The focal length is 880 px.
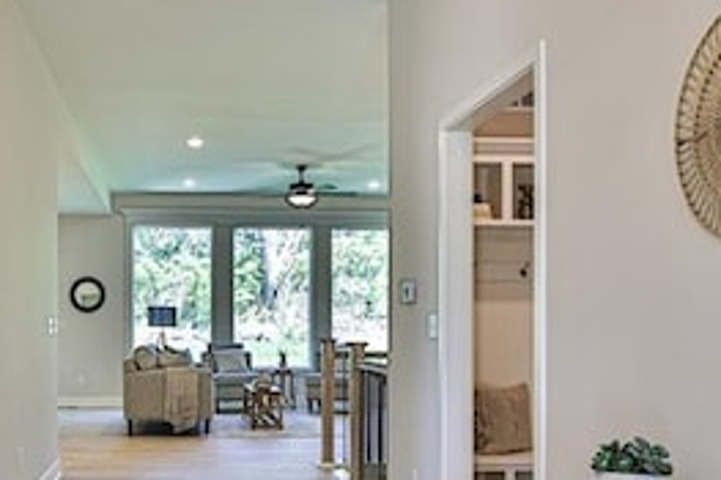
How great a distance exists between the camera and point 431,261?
161 inches

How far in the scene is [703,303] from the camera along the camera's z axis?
2117mm

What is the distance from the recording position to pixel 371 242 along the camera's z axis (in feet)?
41.3

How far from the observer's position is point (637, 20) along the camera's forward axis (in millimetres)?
2457

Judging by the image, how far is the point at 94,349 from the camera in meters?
11.5

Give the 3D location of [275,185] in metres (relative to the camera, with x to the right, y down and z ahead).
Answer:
(-1.12, -0.68, 11.25)

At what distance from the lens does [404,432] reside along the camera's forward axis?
14.8 feet

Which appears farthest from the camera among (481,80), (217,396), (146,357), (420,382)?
(217,396)

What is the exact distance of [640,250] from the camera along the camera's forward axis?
7.83ft

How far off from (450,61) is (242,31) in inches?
73.0

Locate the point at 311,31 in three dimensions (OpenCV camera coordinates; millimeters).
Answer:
(-321, -1226, 5403)

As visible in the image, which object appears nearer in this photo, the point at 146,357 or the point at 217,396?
the point at 146,357

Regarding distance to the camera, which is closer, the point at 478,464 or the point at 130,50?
the point at 478,464

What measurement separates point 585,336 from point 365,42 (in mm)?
3392

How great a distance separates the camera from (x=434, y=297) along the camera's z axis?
4047mm

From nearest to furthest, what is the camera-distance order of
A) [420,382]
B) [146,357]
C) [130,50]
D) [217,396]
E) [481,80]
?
1. [481,80]
2. [420,382]
3. [130,50]
4. [146,357]
5. [217,396]

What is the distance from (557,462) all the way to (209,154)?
6.87 m

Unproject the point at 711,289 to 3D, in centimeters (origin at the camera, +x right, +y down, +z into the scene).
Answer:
(77, 12, 209)

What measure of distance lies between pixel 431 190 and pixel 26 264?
94.7 inches

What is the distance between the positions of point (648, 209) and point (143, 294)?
1010cm

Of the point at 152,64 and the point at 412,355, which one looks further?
the point at 152,64

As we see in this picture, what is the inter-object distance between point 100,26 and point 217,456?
3886 millimetres

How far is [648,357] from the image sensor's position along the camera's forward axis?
7.64ft
